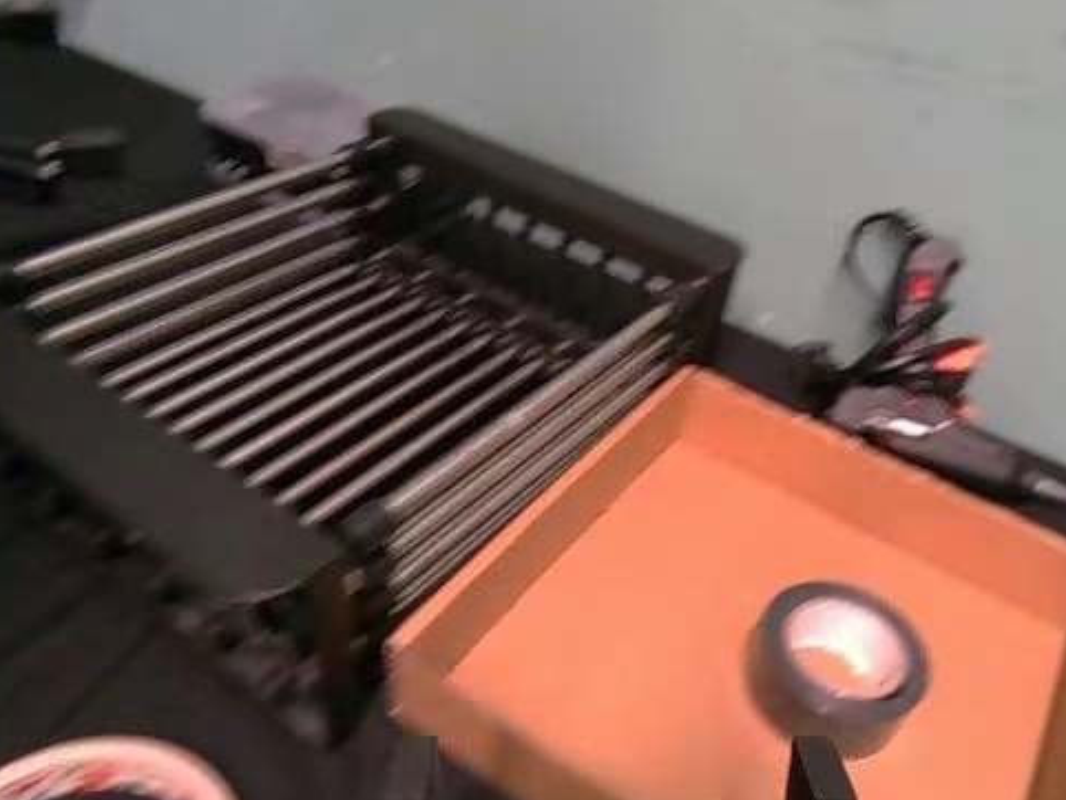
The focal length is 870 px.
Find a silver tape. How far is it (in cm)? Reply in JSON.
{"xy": [839, 666], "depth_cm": 32.5}
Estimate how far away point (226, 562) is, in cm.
21.8
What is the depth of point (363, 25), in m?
0.552
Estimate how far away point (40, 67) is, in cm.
68.5
